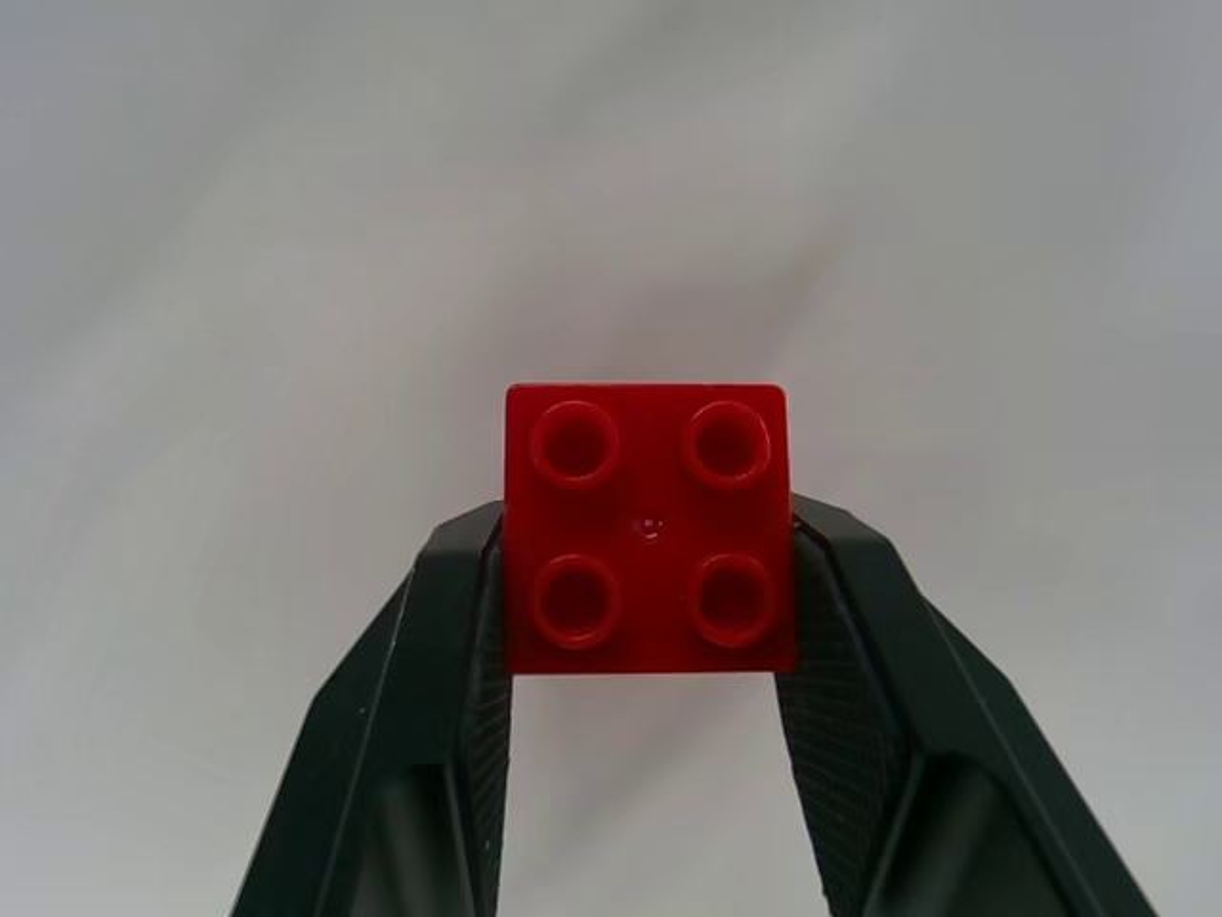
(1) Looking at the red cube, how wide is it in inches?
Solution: 1.2 inches
